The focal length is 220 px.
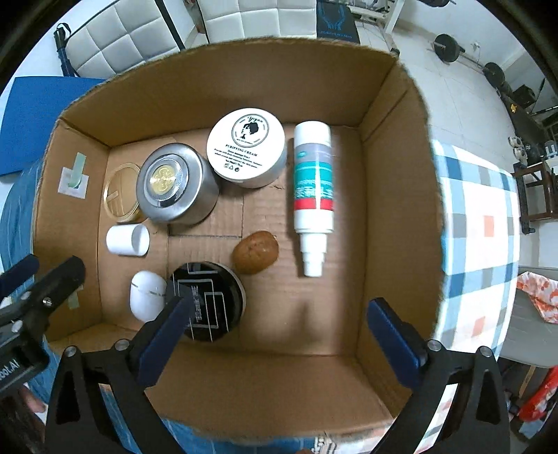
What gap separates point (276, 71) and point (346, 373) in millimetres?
257

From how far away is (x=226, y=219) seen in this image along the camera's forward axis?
20.2cm

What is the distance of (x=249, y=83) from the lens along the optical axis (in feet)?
0.47

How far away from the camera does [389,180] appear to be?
148 millimetres

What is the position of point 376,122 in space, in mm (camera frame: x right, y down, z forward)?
(87, -99, 155)

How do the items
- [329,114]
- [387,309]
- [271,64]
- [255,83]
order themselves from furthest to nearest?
[329,114]
[255,83]
[271,64]
[387,309]

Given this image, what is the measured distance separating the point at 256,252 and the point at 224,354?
11.3 cm

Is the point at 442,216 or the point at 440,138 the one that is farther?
the point at 440,138

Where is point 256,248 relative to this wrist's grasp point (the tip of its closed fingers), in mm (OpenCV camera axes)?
(-18, -26, 42)

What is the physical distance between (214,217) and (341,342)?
17.9 centimetres

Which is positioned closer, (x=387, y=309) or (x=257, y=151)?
(x=387, y=309)

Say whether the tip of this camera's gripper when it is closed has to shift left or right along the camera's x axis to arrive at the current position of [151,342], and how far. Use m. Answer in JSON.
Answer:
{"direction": "left", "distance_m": 0.049}

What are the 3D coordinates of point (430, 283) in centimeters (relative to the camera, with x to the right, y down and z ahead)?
(8.7, 2.7, 9.6)

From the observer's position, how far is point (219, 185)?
19.5cm

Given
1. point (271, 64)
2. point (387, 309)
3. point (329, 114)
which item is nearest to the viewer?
point (387, 309)

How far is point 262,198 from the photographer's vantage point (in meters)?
0.20

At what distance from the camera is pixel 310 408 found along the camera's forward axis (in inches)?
4.44

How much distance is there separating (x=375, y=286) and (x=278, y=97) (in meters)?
0.19

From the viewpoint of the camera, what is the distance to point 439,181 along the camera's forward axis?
90 millimetres

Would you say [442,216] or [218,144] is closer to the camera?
[442,216]

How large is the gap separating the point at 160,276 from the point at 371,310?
0.19 m

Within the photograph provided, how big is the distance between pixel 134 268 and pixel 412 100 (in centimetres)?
30.1

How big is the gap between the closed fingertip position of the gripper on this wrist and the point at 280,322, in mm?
81

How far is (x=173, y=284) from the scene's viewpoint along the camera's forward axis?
17.8 centimetres

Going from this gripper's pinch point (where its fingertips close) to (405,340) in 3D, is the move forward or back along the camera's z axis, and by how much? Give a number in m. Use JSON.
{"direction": "back", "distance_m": 0.063}

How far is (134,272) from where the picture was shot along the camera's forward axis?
0.20m

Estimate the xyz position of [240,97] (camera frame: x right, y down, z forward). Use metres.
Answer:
(-0.032, -0.121, 0.159)
